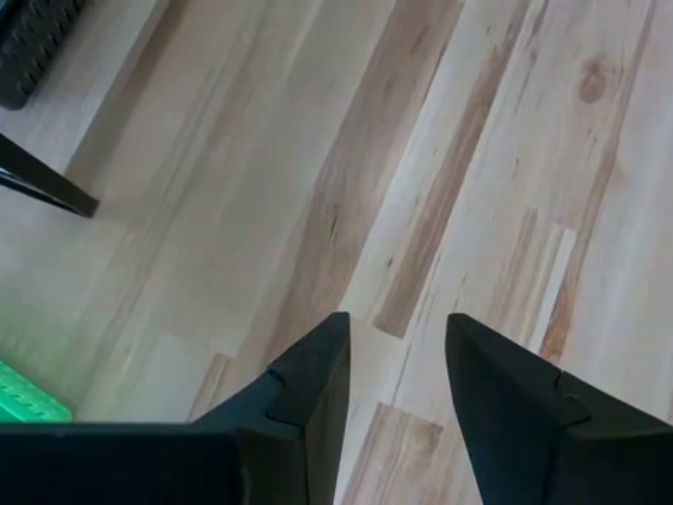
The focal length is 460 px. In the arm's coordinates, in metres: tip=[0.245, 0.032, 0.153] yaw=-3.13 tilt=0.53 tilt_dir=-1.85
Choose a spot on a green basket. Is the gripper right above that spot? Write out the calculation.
Green basket: at (14, 401)
Spot straight below the gripper: (337, 330)
Offset right in the picture ≈ -0.151 m
Offset up in the picture ≈ -0.032 m
Picture right, in the arm's axes = (cos(yaw), sin(yaw)) = (cos(-3.13), sin(-3.13)) = (-1.000, -0.012)
Picture up, in the arm's axes = (-sin(yaw), cos(yaw)) = (0.012, -1.000)
Move = offset right × picture right + offset up × picture up = -0.151 × (-1.000, -0.012) + (-0.032) × (0.012, -1.000) = (0.151, 0.034) m
Goal = tip + move = (0.245, 0.032) + (0.151, 0.034) = (0.396, 0.066) m
Length of the move = √(0.151² + 0.034²) = 0.155 m
Lined up (within 0.02 m)? 0.155 ≥ 0.02, so no
